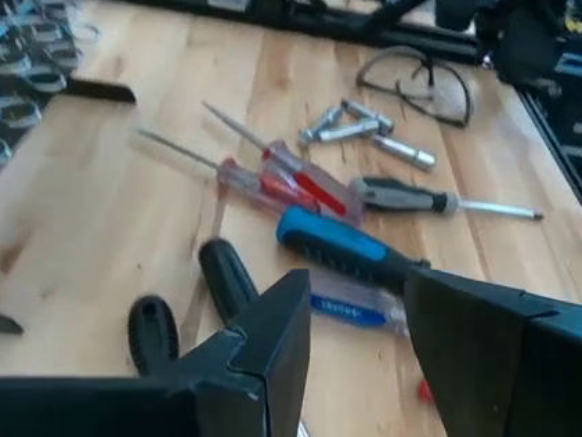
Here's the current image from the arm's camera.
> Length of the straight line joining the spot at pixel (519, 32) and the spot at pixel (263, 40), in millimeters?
322 mm
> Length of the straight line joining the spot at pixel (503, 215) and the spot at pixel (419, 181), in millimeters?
89 mm
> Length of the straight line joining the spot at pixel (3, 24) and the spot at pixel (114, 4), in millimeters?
331 mm
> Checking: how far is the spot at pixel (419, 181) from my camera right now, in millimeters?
447 mm
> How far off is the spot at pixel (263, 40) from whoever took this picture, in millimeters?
608 mm
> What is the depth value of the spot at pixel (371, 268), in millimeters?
330 mm
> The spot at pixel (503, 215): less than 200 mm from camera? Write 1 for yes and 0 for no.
0
